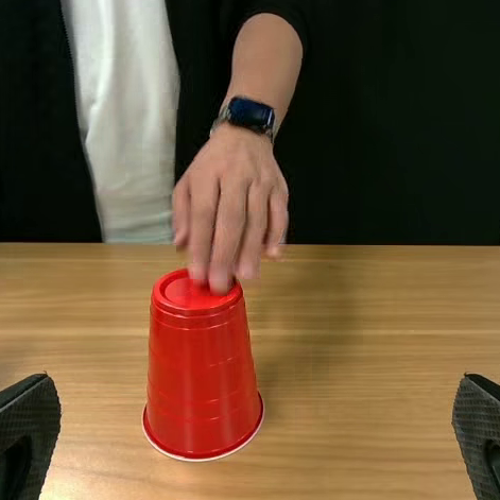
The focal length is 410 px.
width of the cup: 7.6 cm
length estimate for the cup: 12.4 cm
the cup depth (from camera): 27.0 cm
